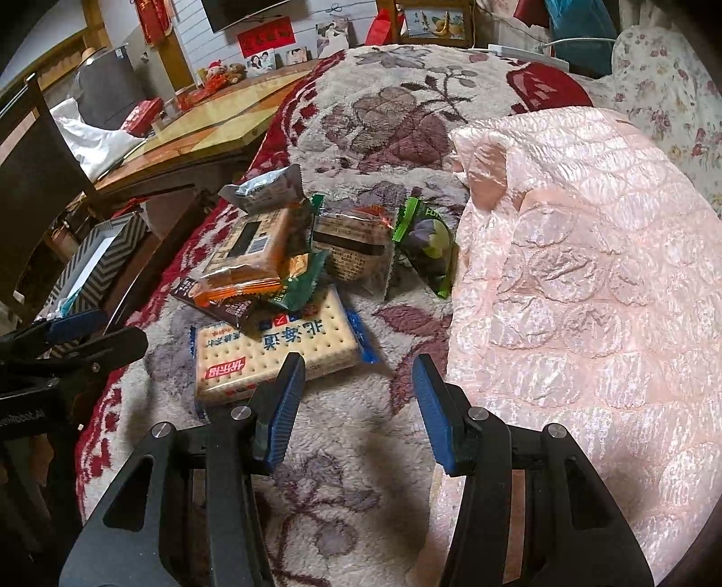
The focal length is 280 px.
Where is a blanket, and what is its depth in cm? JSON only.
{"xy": [367, 123], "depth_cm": 31.2}
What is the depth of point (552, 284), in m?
0.108
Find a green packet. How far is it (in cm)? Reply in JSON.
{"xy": [422, 235], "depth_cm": 18.3}
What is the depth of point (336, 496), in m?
0.130
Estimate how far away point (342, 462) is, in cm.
13.1
